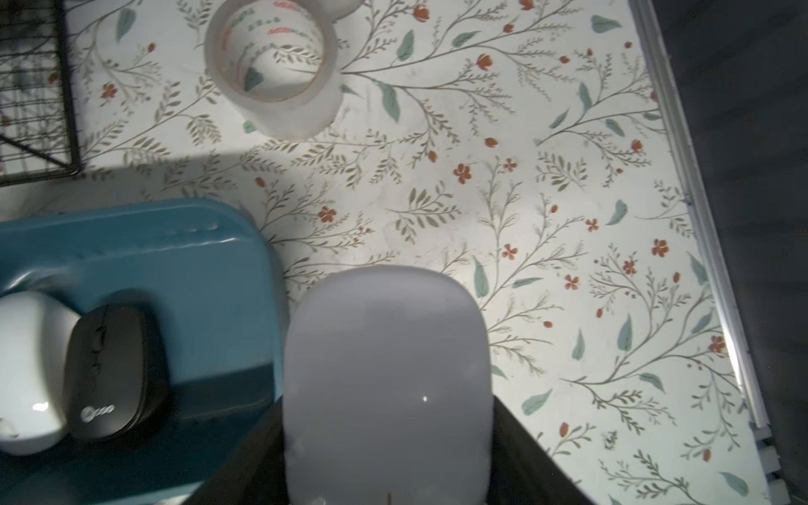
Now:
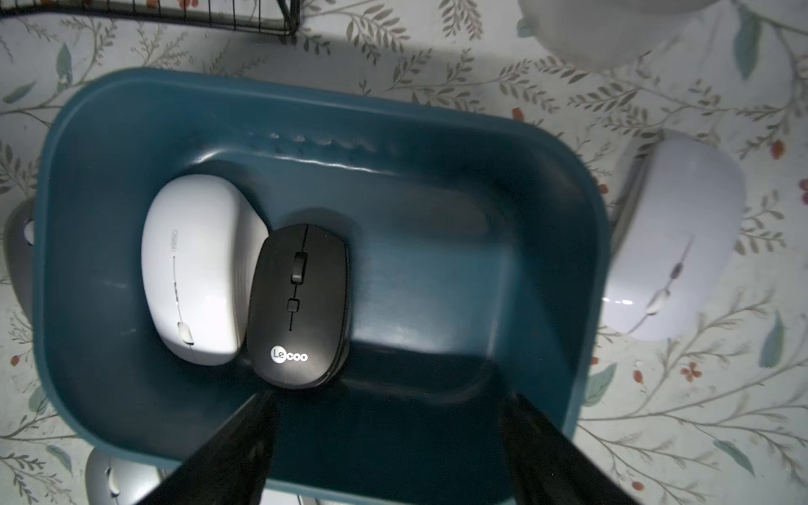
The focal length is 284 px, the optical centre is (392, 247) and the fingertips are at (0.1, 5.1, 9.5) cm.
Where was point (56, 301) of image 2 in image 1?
out of view
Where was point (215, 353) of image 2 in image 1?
[41, 436]
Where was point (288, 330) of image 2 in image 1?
[93, 391]
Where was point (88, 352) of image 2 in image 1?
out of view
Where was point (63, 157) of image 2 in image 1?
out of view
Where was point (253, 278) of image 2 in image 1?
[65, 361]
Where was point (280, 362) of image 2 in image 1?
[90, 420]
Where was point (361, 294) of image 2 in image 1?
[173, 346]
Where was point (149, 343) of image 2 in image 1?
out of view
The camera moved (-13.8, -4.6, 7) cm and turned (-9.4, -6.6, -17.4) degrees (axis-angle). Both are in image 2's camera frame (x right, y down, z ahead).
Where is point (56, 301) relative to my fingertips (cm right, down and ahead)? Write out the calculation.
Same point in image 1: out of view, so can't triangulate
Estimated depth ≈ 13.1 cm
Right of the camera = (x − centre x) × depth ÷ focal length = (56 − 392) × 13.1 ÷ 284 = -15.5 cm
Down from the camera = (y − centre y) × depth ÷ focal length = (301 − 247) × 13.1 ÷ 284 = 2.5 cm
Offset = (right, down, depth) − fingertips = (-15.5, 2.5, 13.1) − (0.1, 5.1, 9.5) = (-15.6, -2.6, 3.6) cm
Would closing now pinch that exact spot? no
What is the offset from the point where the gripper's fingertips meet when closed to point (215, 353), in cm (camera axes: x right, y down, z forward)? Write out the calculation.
Same point in image 1: (41, 436)
Lens distortion: small
Corrected for the turn = (41, 436) rotated by (9.4, 6.6, 17.4) degrees = (104, 272)
Parallax in x = 104 − 215 = -111 px
Pixels from centre = 104 − 392 = -288 px
Depth = (focal length × move right − pixels from centre × move ahead) ÷ parallax = (284 × (-13.8) − (-288) × 7) ÷ (-111) = (-3919.2 − (-2016)) ÷ (-111) = -1903.2 ÷ (-111) = 17.1 cm
Right of the camera ≈ -10.7 cm
Down from the camera ≈ 5.9 cm
Offset = (right, down, depth) − fingertips = (-10.7, 5.9, 17.1) − (0.1, 5.1, 9.5) = (-10.8, 0.8, 7.6) cm
Would closing now pinch that exact spot? no
